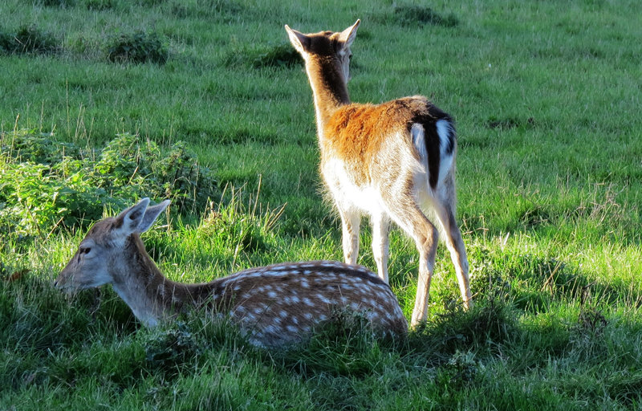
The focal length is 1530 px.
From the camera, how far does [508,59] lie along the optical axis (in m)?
27.2

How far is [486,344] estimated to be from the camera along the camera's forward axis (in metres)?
9.71

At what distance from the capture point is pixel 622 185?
16.8 meters

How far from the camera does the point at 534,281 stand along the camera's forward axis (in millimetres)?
12023

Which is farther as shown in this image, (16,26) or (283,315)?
(16,26)

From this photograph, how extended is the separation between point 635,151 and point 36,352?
11.7m

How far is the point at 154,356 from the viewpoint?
8.26m

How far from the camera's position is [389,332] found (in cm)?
975

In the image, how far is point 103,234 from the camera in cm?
1015

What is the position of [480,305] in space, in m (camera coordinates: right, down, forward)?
(1.10, 0.69, 10.58)

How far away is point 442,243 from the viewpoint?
46.8 feet

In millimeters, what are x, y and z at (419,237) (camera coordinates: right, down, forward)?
(726, 234, 11297)

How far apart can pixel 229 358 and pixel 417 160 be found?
11.1ft

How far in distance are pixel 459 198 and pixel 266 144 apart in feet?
11.4

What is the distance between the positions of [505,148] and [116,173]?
6604mm

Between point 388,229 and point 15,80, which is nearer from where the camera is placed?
point 388,229

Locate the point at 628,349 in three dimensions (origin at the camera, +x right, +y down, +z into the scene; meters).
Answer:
(1.89, 0.88, 9.37)

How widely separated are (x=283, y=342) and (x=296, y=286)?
0.58 meters

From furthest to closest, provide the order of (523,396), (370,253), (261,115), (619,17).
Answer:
(619,17)
(261,115)
(370,253)
(523,396)

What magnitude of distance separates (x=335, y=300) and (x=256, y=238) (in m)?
3.49

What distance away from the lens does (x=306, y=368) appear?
9.06 meters

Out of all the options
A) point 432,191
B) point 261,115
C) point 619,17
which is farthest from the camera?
point 619,17

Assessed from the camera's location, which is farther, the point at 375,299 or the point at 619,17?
the point at 619,17
